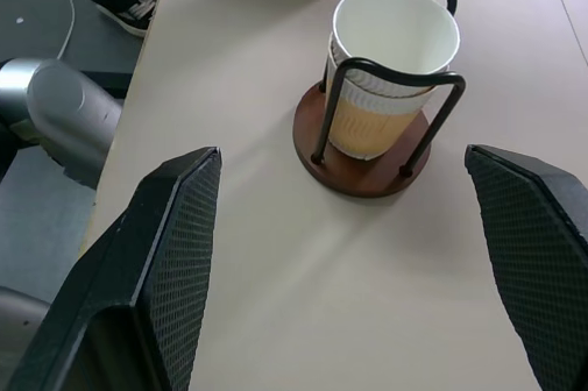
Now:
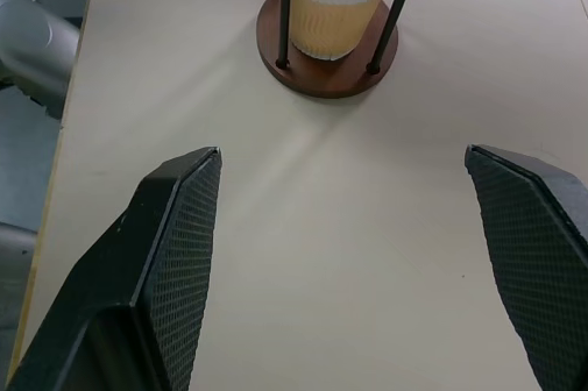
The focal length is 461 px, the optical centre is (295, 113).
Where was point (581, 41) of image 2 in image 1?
out of view
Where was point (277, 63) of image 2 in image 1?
[312, 158]
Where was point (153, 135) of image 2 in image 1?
hidden
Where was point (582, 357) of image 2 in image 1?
on the gripper
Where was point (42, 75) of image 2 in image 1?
[69, 138]
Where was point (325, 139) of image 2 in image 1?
[354, 239]
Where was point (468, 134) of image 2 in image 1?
hidden
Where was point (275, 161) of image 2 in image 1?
[303, 259]
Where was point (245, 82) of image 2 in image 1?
[277, 173]
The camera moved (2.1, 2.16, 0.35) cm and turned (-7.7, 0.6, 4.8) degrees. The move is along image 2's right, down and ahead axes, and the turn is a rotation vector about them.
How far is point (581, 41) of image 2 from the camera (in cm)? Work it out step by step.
Match in image 1: out of view, so can't triangulate
Estimated depth ~ 35.9 cm
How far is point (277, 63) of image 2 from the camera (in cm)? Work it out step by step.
Match in image 1: (312, 158)
Lens distortion: small
Without the rotation = (312, 158) rotated by (7.7, -0.6, -4.8) degrees = (308, 95)
Parallax in y = 95 - 63 = 32 px
Pixels from centre = 95 - 113 = -18 px
Depth = (focal length * move down - pixels from centre * move ahead) / parallax = (461 * 2.16 - (-18) * 0.35) / 32 = (995.76 - (-6.3)) / 32 = 1002.06 / 32 = 31.3 cm
